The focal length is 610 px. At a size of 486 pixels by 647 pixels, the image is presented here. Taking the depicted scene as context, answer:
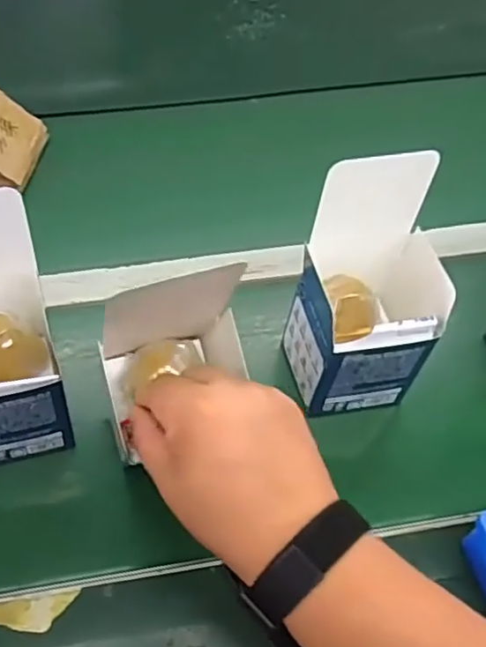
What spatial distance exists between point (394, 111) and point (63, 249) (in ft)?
1.616

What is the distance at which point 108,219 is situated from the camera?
34.29 inches

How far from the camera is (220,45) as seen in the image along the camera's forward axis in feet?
2.828

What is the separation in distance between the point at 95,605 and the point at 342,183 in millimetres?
332

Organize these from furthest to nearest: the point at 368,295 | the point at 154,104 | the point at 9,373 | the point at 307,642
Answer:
the point at 154,104 > the point at 368,295 > the point at 9,373 > the point at 307,642

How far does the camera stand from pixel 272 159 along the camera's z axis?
88.3cm

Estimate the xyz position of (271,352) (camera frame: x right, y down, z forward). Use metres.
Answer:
(0.024, 0.027, 0.564)

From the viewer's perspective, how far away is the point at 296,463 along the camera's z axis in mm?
304

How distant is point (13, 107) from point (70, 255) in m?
0.249

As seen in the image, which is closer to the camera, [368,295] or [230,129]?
[368,295]

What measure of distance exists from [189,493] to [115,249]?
638 mm

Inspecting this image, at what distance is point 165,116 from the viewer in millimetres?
833

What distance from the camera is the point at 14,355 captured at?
420 mm

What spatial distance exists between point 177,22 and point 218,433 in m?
0.742

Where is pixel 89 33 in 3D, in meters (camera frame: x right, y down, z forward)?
(-0.259, -0.480, 1.039)

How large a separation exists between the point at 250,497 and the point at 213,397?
0.172ft

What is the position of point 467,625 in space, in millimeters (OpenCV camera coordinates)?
(97, 133, 272)

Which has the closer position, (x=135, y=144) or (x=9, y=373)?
(x=9, y=373)

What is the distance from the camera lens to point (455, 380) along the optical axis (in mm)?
570

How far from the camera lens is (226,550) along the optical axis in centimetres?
30.1

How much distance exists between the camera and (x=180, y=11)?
2.911ft

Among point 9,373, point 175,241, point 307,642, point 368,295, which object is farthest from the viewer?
point 175,241
